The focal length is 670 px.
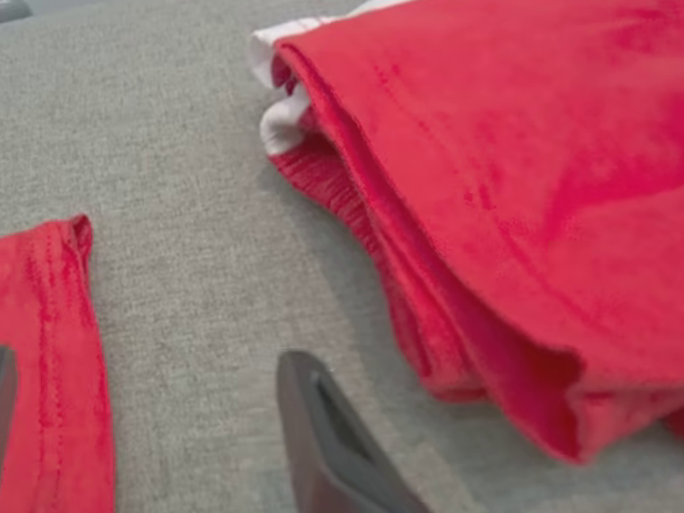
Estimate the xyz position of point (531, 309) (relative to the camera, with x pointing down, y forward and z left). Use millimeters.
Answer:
(8, 113, -28)

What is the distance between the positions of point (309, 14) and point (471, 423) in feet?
0.570

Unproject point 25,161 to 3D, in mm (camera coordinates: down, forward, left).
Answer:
(-32, 198, 98)

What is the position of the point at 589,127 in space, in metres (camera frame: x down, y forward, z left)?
(-0.024, 0.148, -0.045)

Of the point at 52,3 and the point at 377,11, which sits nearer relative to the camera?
the point at 377,11

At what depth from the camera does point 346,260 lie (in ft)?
0.571

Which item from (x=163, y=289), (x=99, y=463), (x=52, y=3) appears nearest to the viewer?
(x=99, y=463)

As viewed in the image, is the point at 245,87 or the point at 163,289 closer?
the point at 163,289

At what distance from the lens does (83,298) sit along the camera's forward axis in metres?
0.153

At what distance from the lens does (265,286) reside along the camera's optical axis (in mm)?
167

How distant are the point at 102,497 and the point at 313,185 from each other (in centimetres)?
9.2

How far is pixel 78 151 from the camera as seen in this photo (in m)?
0.202

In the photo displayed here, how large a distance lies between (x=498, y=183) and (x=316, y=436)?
0.069 meters

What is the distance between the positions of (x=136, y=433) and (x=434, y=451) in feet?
0.202

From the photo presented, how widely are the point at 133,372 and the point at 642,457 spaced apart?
0.105 metres

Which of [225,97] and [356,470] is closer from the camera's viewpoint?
[356,470]

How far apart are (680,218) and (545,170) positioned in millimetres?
23

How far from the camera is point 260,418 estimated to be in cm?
14.3

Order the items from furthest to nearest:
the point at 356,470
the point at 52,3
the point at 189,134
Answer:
the point at 52,3 > the point at 189,134 > the point at 356,470

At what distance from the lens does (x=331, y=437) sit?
0.088 m

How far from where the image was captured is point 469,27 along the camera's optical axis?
0.170 metres

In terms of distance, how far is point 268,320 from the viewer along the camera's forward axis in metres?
0.160

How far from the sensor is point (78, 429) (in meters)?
0.132
